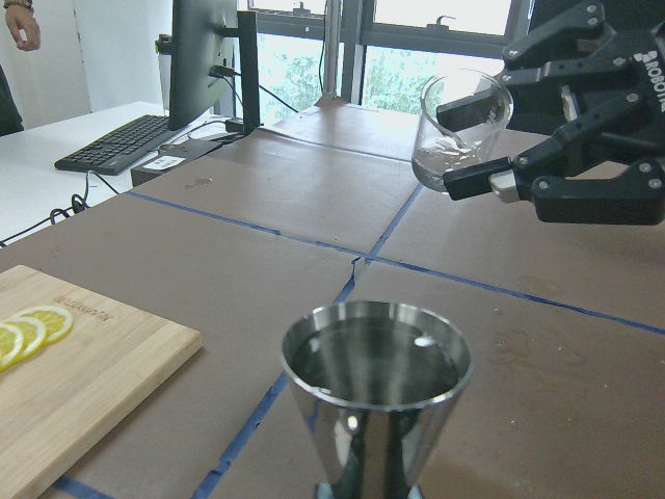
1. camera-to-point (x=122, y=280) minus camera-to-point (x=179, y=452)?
18.7cm.
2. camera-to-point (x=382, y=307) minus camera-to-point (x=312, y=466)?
-20.8cm.
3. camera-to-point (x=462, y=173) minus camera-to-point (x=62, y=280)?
-22.5cm.
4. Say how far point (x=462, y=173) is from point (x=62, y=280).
42.5cm.
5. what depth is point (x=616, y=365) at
46.5cm.
